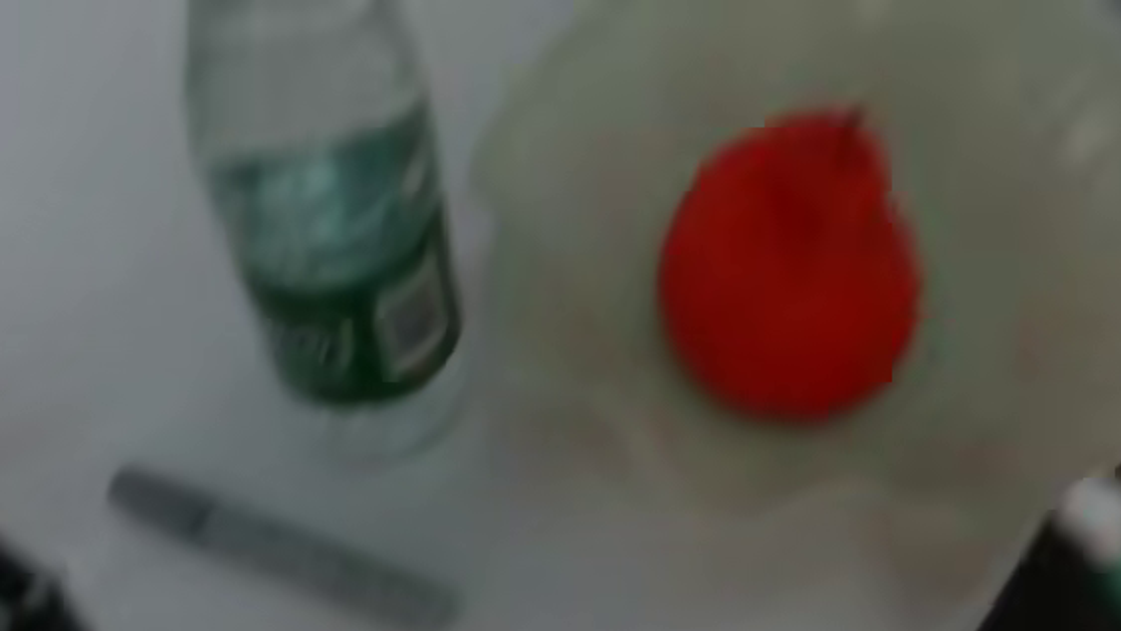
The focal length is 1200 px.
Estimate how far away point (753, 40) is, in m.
0.42
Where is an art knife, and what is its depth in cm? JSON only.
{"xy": [279, 550], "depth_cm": 37.1}
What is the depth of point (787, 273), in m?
0.35
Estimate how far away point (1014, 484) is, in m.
0.38
